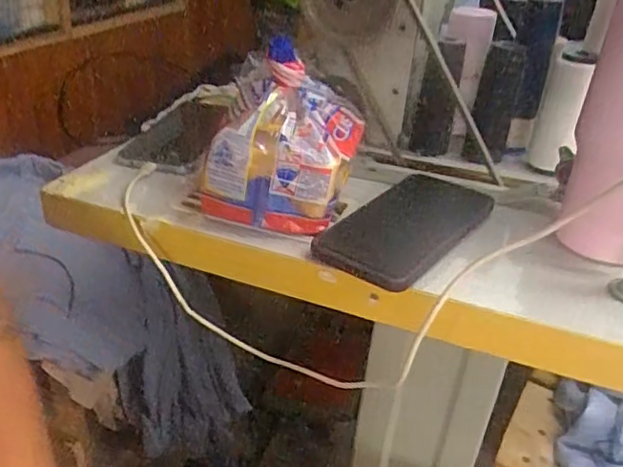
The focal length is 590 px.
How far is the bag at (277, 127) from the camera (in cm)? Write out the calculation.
Edges: (285, 36), (234, 223)
True size across the view: about 15.8 cm
Apparent size = sqrt((285 - 234)^2 + (223 - 36)^2) = 194 px
Distance from the camera = focal length * true size / apparent size = 590 * 15.8 / 194 = 48.1 cm
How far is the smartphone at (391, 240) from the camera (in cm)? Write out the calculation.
Edges: (311, 254), (493, 198)
True size across the view: about 15.3 cm
Apparent size = sqrt((493 - 311)^2 + (254 - 198)^2) = 190 px
Distance from the camera = focal length * true size / apparent size = 590 * 15.3 / 190 = 47.5 cm
